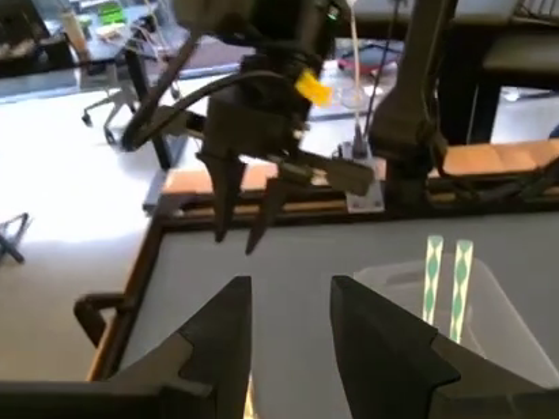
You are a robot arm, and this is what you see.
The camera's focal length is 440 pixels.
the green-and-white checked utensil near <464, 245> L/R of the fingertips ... right
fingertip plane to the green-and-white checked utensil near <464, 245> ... 30.8 cm
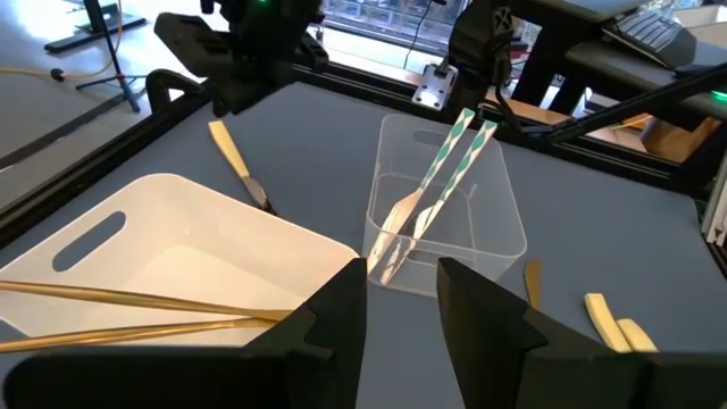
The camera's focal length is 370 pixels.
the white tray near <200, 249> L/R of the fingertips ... left
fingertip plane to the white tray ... 20.6 cm
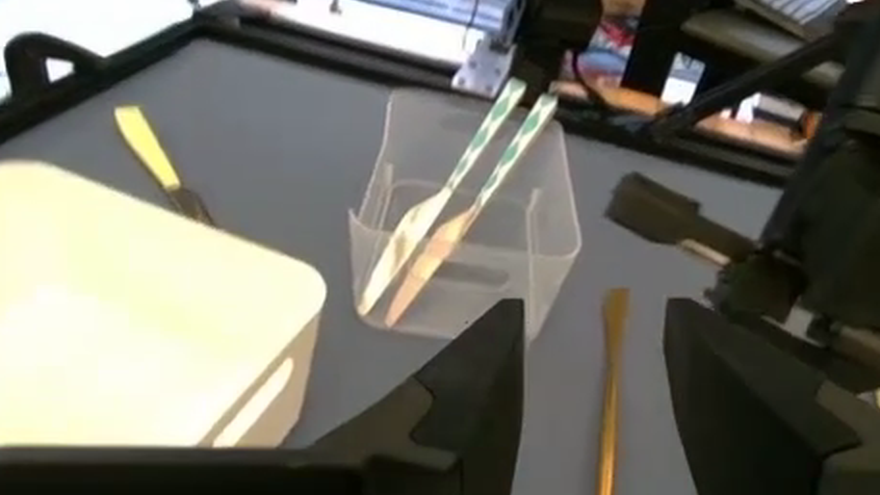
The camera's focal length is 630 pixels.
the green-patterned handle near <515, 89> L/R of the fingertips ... left
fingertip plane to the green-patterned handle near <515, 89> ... 41.7 cm
